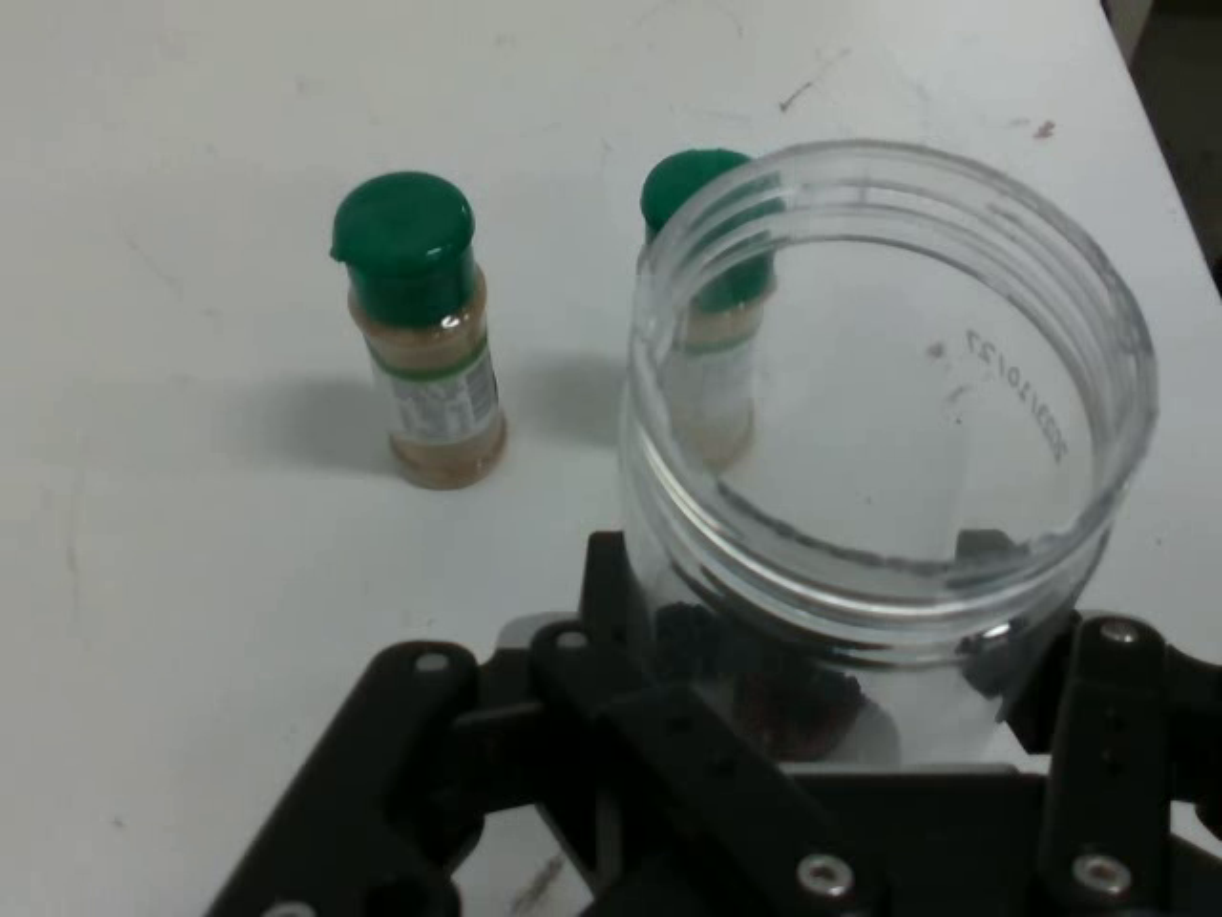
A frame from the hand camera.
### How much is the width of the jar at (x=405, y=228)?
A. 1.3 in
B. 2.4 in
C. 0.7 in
A. 1.3 in

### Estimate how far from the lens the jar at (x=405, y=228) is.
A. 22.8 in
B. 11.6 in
B. 11.6 in

